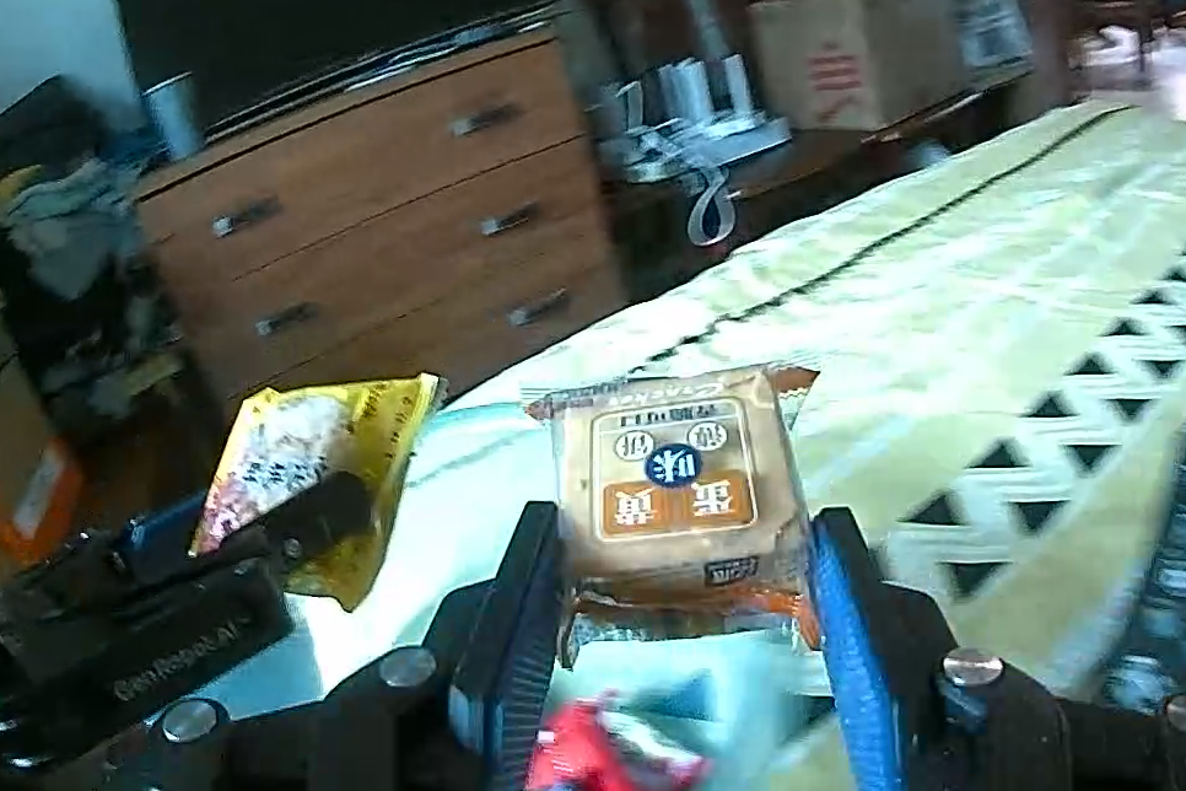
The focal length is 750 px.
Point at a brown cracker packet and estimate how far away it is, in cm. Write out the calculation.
Pixel: (674, 472)
Endpoints: (670, 377), (694, 636)
Span in pixels = √((694 - 670)² + (636 - 377)²) = 260 px
True span ≈ 4.9 cm
Depth = focal length × true span / span in pixels = 750 × 4.9 / 260 = 14.1 cm
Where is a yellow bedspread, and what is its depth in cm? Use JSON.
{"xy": [1014, 322], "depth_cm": 64.3}
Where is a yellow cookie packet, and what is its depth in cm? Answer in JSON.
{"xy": [292, 439], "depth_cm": 22.3}
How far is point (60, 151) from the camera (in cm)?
91.9
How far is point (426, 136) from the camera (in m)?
1.116
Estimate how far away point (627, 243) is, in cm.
150.3
